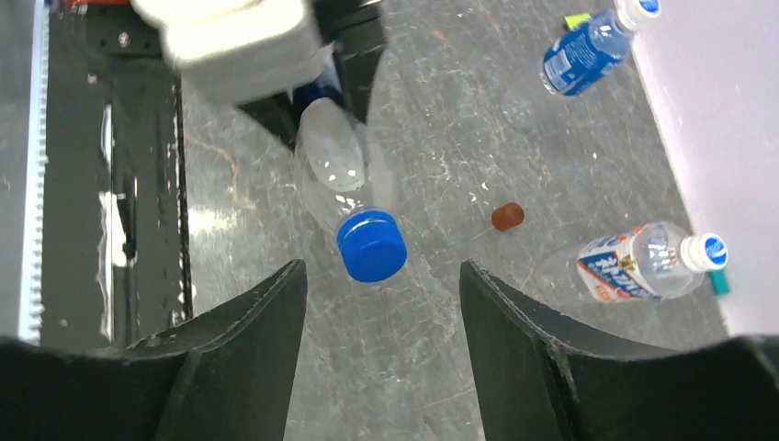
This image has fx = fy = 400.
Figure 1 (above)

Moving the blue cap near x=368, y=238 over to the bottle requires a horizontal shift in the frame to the right.
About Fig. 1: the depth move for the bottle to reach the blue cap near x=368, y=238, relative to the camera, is closer
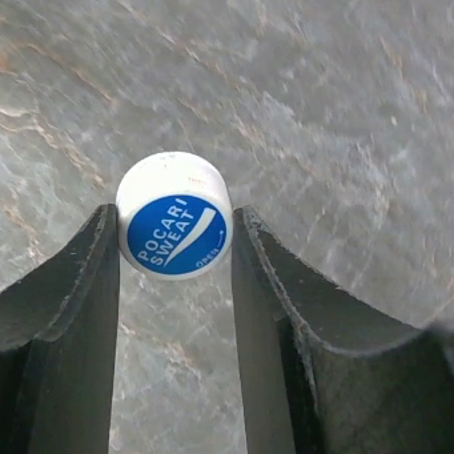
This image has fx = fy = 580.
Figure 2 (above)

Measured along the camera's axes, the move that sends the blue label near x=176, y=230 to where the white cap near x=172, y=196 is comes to 0.1 centimetres left, 0.9 centimetres up and 0.3 centimetres back.
